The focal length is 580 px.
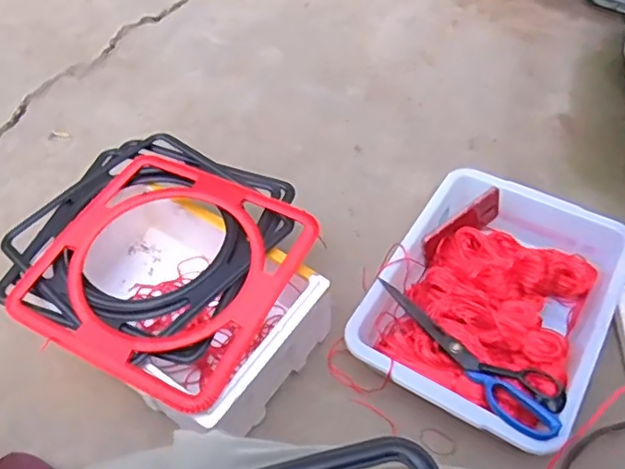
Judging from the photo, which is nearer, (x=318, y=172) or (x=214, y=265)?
(x=214, y=265)

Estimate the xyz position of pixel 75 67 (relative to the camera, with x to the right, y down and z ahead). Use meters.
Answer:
(-0.608, -0.427, 1.455)

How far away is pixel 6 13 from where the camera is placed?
5.203 ft

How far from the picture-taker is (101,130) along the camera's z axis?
130.9 centimetres

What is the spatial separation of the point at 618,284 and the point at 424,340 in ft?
1.181

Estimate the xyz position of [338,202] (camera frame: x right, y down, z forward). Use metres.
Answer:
(0.050, -0.063, 1.157)

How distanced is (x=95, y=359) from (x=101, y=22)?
3.877 ft

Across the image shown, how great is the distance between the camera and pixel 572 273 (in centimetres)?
95.9

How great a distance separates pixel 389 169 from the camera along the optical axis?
1181mm

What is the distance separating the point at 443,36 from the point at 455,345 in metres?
0.985

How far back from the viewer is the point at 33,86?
1.427 metres

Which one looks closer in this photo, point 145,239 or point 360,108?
point 145,239

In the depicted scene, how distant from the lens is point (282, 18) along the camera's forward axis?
1.554 meters

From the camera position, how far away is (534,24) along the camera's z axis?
1.505m

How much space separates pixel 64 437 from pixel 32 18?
47.82 inches

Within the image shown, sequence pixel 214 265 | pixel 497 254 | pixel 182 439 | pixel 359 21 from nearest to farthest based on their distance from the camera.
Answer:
pixel 182 439 → pixel 214 265 → pixel 497 254 → pixel 359 21

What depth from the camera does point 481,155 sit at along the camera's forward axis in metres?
1.218

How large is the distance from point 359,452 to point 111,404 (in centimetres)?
59.1

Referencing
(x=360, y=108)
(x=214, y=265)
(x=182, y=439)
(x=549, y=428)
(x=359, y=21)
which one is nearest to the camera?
(x=182, y=439)

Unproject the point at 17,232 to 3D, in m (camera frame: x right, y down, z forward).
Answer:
(-0.451, -0.003, 0.863)

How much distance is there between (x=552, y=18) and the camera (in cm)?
151.7

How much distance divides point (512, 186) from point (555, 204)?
0.238ft

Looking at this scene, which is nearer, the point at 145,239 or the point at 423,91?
the point at 145,239
